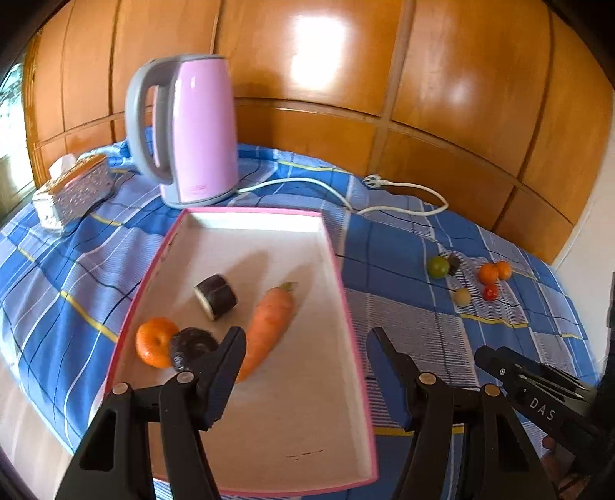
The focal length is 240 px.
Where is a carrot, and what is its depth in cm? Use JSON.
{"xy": [272, 318], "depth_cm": 18.4}
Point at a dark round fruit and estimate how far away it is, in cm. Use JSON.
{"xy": [188, 344], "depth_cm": 14.7}
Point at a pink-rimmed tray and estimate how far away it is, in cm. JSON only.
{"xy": [293, 431], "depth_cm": 14.1}
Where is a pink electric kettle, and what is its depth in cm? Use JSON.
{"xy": [195, 136], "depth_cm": 26.4}
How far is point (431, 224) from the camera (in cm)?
41.1
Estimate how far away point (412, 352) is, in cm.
21.1
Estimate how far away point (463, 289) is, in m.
0.270
